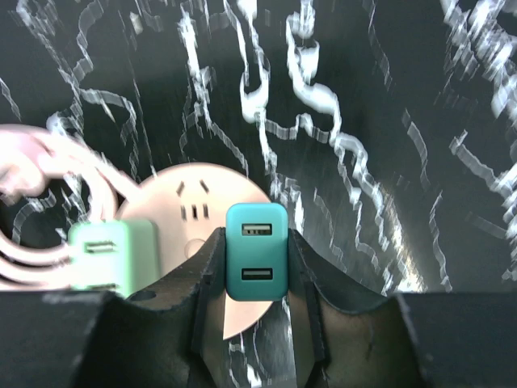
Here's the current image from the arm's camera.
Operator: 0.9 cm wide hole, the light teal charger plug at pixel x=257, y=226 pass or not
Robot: no
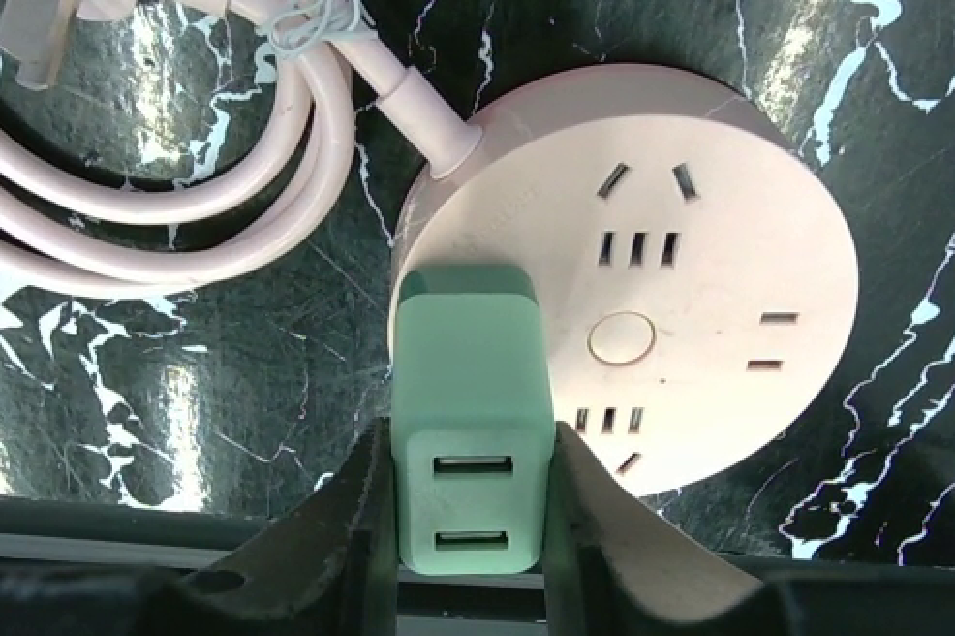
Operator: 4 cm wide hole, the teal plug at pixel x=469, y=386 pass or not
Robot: yes
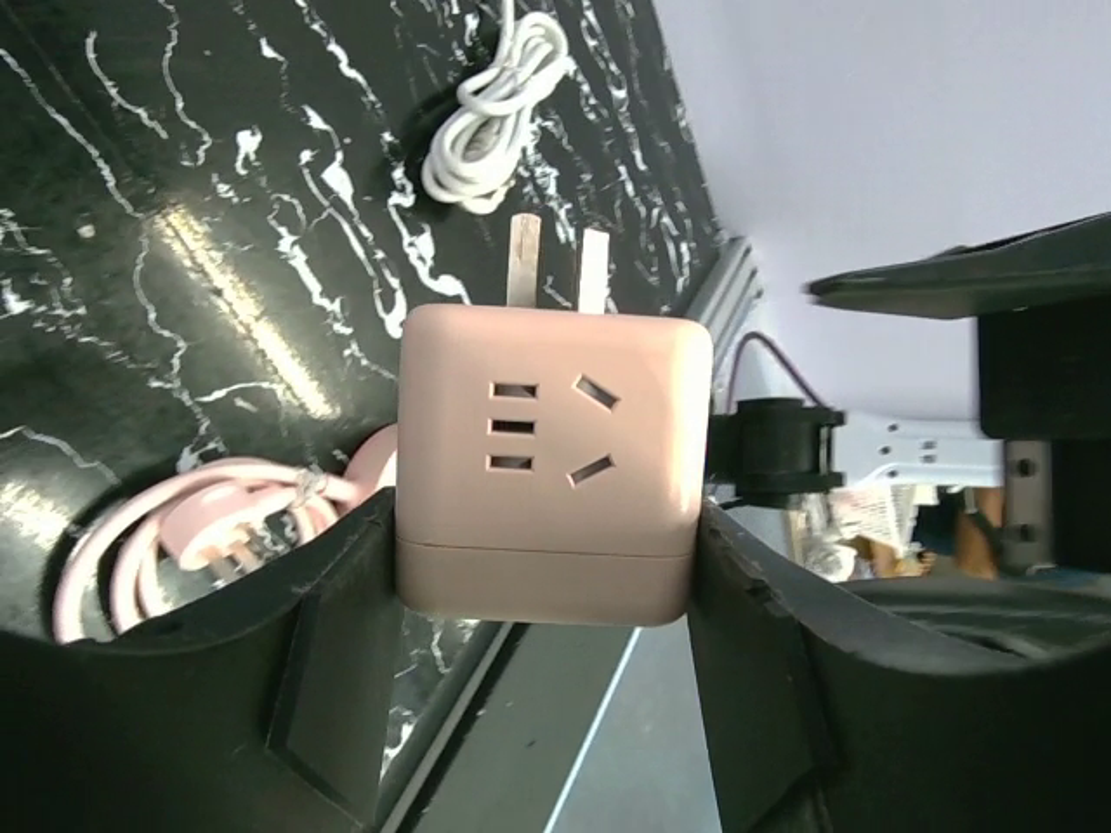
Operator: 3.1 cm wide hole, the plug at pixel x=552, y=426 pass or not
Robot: no
